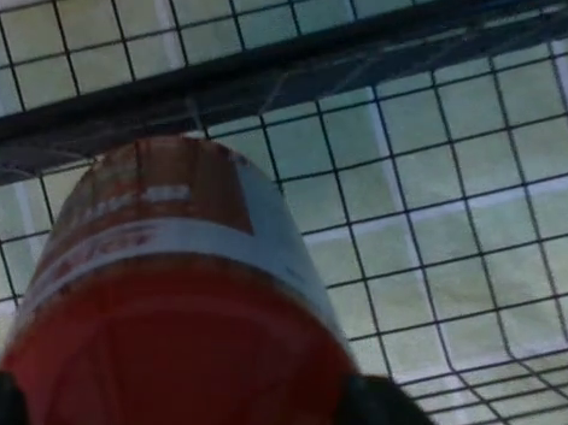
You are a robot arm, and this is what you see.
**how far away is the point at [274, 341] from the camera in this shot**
11.0 centimeters from the camera.

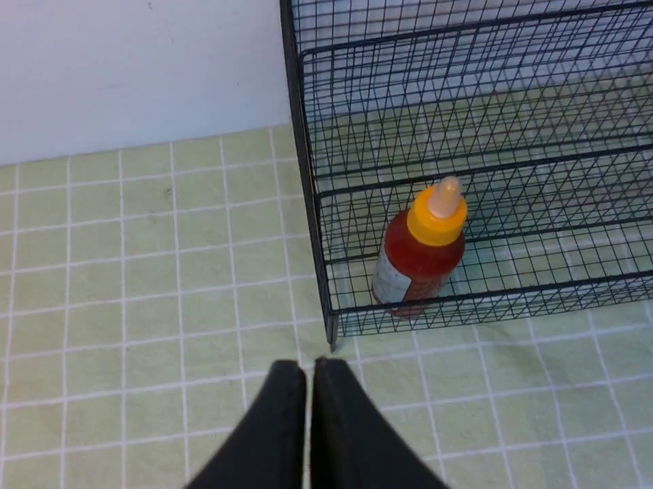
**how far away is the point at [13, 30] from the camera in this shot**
42.2 centimeters from the camera.

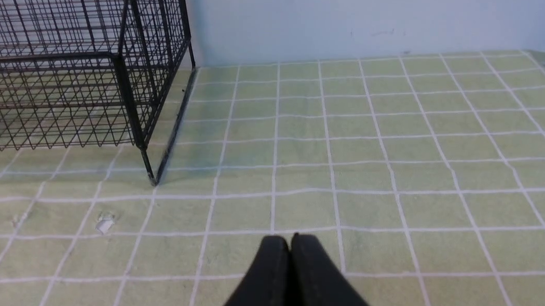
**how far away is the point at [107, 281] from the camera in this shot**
32.4 centimeters from the camera.

